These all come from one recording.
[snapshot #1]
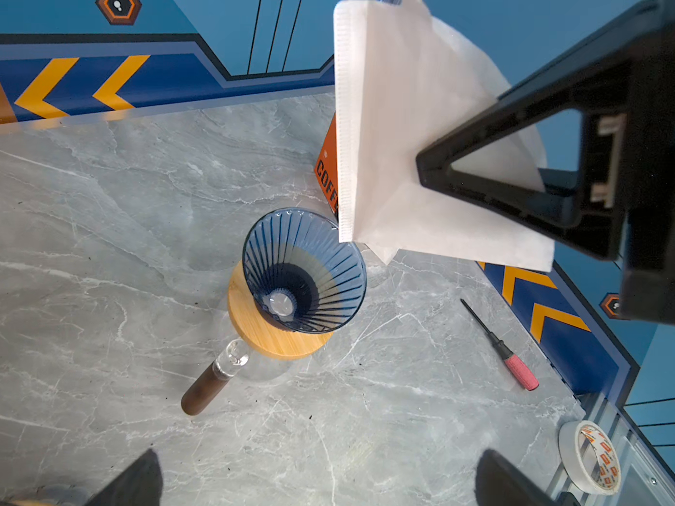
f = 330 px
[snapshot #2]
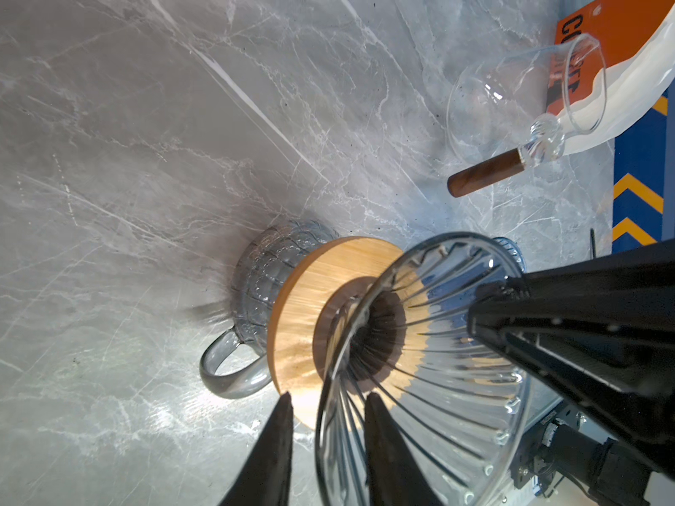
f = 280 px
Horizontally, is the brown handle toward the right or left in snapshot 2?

Right

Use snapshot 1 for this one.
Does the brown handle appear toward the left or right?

Left

